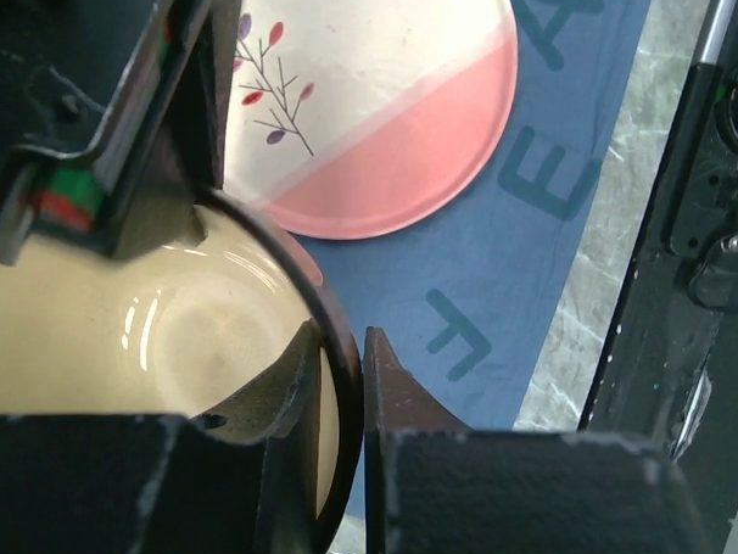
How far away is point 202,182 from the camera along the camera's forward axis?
140 mm

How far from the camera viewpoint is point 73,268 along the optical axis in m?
0.158

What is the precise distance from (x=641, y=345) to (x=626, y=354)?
0.011 metres

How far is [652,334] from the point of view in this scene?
1.023 feet

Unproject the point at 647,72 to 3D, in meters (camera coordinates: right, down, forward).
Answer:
(0.174, -0.128, 0.296)

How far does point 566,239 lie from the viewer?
305 millimetres

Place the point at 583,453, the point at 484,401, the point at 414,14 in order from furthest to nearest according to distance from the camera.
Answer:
the point at 484,401
the point at 414,14
the point at 583,453

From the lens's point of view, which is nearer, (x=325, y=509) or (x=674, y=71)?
(x=325, y=509)

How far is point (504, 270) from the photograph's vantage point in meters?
0.307

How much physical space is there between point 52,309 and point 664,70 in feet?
1.154

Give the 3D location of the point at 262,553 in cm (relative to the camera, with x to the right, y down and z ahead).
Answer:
(-1.6, 4.1, 6.9)

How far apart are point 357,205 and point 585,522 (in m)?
0.277

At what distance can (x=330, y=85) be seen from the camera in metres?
0.292

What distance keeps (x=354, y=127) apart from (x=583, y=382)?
0.225 meters

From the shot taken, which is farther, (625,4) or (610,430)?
(610,430)

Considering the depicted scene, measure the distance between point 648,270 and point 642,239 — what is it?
21 millimetres

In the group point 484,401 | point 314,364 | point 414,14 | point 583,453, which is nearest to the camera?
point 583,453

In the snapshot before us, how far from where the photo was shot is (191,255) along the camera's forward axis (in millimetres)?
165

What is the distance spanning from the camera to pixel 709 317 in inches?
12.16

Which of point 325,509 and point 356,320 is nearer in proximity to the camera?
point 325,509

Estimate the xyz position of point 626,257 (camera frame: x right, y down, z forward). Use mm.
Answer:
(168, -13, 309)

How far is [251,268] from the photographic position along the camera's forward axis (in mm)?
163

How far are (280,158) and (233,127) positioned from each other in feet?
0.115
